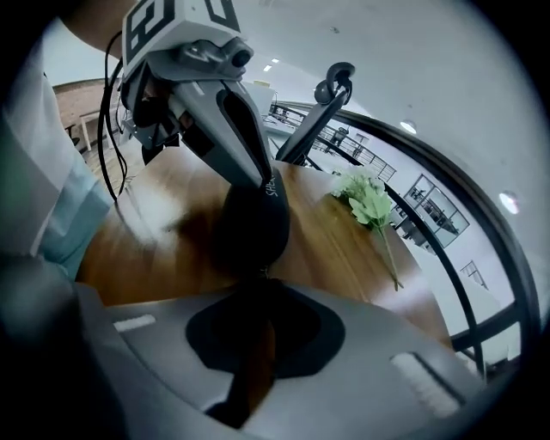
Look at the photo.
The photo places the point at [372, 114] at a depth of 269.1 centimeters.
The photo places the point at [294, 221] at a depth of 19.0 centimeters.
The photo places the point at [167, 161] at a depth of 19.7 centimeters.
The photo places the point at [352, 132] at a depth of 365.7 centimeters.
